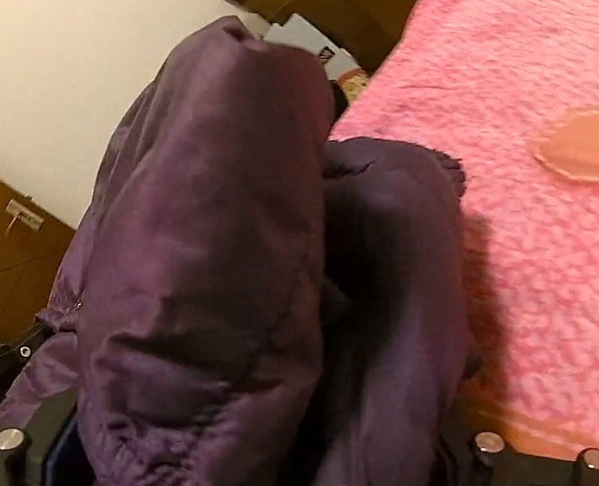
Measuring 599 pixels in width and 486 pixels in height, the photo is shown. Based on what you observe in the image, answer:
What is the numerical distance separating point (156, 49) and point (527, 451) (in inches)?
65.87

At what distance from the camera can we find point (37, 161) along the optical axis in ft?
4.19

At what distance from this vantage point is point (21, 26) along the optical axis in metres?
1.14

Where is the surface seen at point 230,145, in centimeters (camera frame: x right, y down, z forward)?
(-1.0, -1.5, 6.1)

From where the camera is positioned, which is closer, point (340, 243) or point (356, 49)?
point (340, 243)

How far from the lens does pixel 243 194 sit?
0.203 feet

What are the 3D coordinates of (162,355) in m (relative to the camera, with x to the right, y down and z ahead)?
(-0.021, 0.017, 0.058)

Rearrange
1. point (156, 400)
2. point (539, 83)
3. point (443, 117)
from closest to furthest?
1. point (156, 400)
2. point (539, 83)
3. point (443, 117)

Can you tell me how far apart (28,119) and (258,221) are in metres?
1.61

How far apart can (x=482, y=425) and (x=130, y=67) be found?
1633mm

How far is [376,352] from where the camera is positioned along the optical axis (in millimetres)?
73

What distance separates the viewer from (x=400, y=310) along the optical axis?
0.07 meters

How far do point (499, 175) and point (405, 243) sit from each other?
0.217 feet

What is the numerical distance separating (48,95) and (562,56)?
1617mm

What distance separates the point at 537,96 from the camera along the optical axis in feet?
0.40

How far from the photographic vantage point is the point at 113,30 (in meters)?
1.32

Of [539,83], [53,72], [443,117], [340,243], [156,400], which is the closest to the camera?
[156,400]

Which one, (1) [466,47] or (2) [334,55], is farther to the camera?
(2) [334,55]

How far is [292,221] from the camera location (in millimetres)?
66

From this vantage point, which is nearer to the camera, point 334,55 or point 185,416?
point 185,416

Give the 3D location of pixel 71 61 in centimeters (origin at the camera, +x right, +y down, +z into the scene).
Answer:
(-85.0, -71.1, 127.0)

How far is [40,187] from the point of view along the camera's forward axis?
4.264ft

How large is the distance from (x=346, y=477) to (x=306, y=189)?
0.05 m
